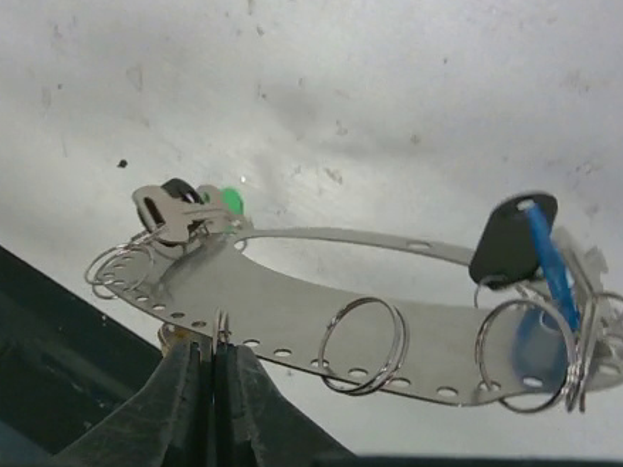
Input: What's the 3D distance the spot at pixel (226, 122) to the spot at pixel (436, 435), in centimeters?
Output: The vector from the spot at pixel (226, 122) to the spot at pixel (436, 435) has a length of 22.0 cm.
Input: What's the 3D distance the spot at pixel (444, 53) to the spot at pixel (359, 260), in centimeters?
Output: The vector from the spot at pixel (444, 53) to the spot at pixel (359, 260) has a length of 11.4 cm.
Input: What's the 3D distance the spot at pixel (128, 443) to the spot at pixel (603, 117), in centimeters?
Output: The vector from the spot at pixel (128, 443) to the spot at pixel (603, 117) has a length of 29.2 cm.
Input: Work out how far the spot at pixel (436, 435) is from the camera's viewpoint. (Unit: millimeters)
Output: The spot at pixel (436, 435) has a depth from the camera of 374 mm.
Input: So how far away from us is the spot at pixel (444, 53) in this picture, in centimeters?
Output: Seen from the camera, the spot at pixel (444, 53) lies at a depth of 31.0 cm.
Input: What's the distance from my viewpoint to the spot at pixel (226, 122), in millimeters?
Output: The estimated depth of the spot at pixel (226, 122) from the camera is 337 mm.
